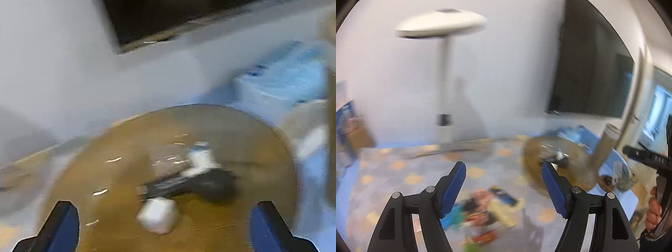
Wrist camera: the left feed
The small white cube charger @ (158, 217) has a width of 3.9 cm.
